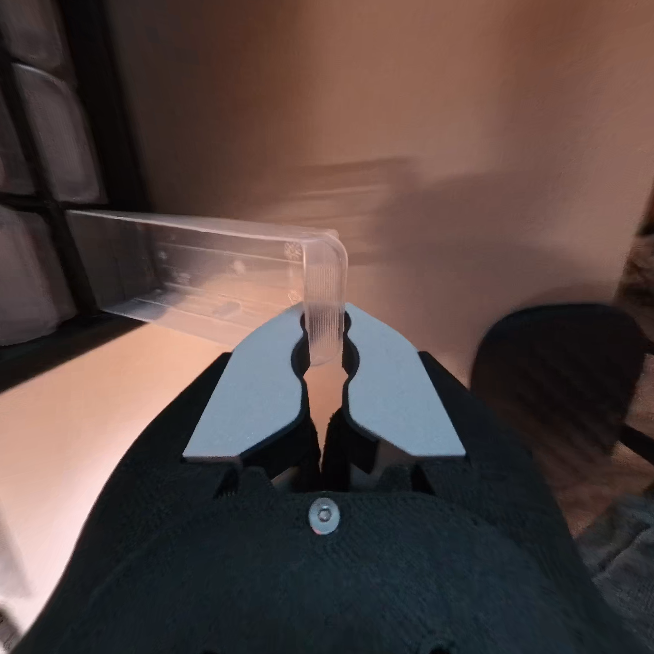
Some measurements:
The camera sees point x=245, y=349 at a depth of 9.5 cm.
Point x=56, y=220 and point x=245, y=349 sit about 12.8 cm from each other.
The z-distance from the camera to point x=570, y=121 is 17.5 cm.
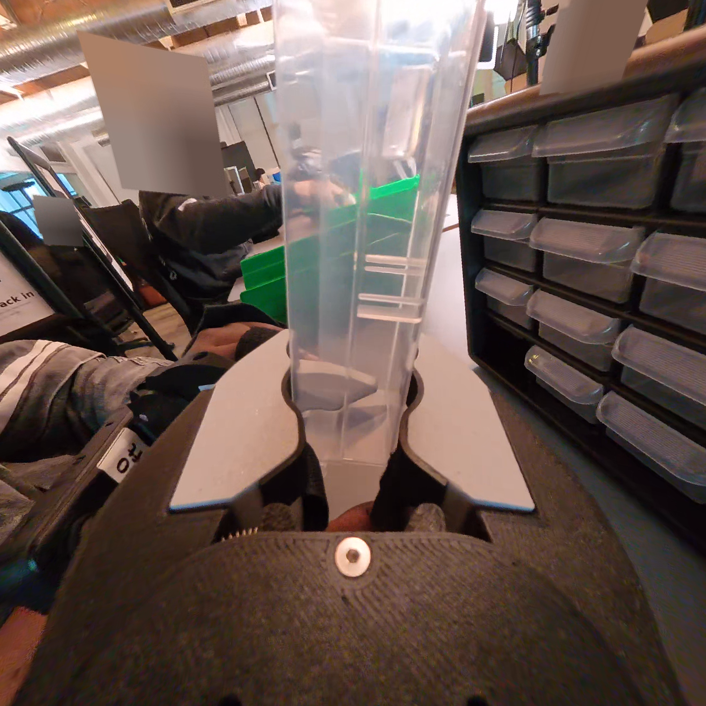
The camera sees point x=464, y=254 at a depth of 24.8 cm.
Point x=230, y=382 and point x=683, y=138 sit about 17.1 cm from each other.
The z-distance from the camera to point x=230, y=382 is 9.4 cm.
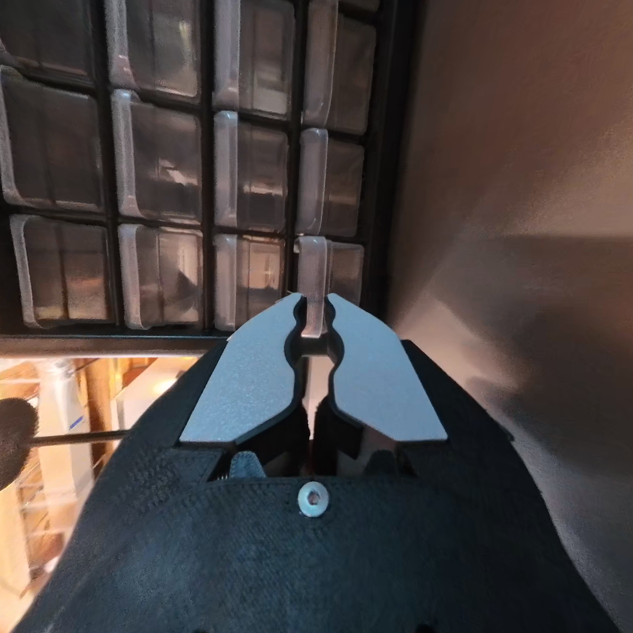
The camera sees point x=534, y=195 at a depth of 8.2 cm.
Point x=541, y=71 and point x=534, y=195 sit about 3.7 cm from each other.
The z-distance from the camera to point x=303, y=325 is 12.4 cm.
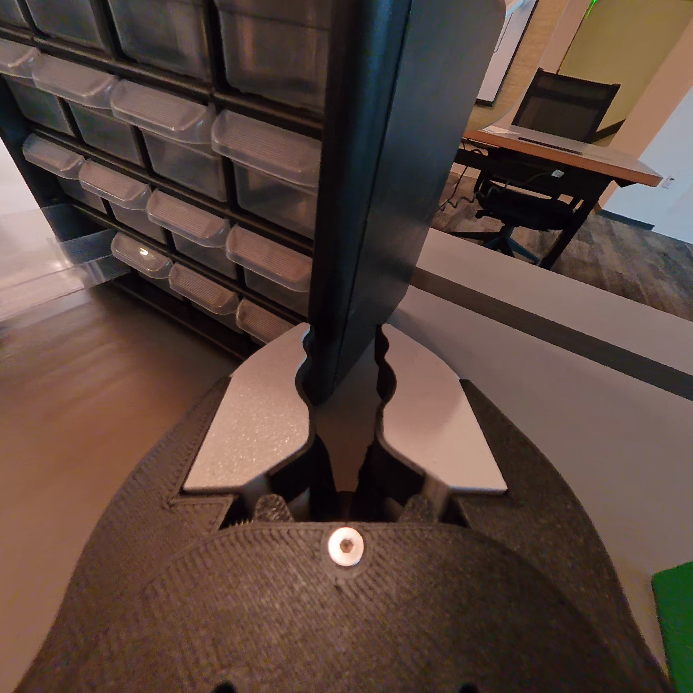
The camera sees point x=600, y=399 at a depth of 25.7 cm.
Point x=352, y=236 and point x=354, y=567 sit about 10.2 cm from each other.
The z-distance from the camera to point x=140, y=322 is 23.5 cm.
